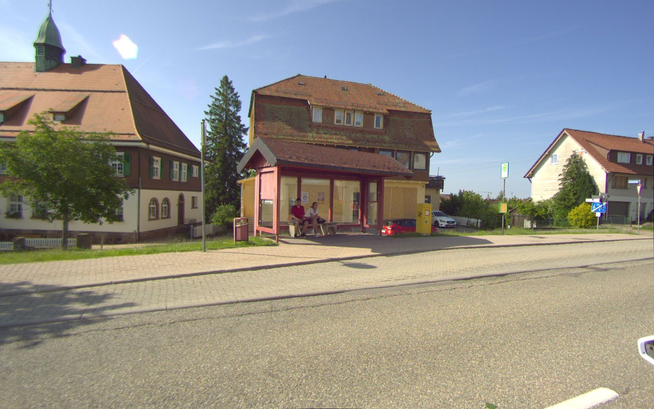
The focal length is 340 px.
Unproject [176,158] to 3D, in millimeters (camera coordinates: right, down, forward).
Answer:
(-15711, -4810, 34497)

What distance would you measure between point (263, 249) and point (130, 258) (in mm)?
3072

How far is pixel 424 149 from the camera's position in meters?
28.9

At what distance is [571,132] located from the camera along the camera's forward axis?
134 ft

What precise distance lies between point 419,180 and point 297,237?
20.0 metres

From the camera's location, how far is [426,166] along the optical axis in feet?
95.2

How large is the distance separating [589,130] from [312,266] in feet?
164

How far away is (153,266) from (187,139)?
36.4 metres

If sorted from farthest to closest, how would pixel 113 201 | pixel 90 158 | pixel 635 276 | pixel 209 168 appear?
pixel 209 168
pixel 113 201
pixel 90 158
pixel 635 276

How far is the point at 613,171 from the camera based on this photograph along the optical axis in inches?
1498

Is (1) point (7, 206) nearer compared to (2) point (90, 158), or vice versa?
(2) point (90, 158)

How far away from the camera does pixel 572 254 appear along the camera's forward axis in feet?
35.8

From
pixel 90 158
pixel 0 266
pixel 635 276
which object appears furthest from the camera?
pixel 90 158

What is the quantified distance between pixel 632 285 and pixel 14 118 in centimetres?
4076

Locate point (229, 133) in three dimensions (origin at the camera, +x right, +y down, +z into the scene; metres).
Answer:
(-16.36, -11.56, 54.62)

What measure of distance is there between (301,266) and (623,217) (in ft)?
154

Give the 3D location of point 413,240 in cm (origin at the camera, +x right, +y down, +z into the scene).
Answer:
(292, 114, 1176)

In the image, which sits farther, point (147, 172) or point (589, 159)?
point (589, 159)

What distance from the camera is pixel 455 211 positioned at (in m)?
34.2

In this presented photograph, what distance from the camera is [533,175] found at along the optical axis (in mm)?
45510

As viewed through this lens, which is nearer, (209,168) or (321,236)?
(321,236)

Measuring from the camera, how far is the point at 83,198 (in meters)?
21.7

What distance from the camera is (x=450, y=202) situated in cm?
3610
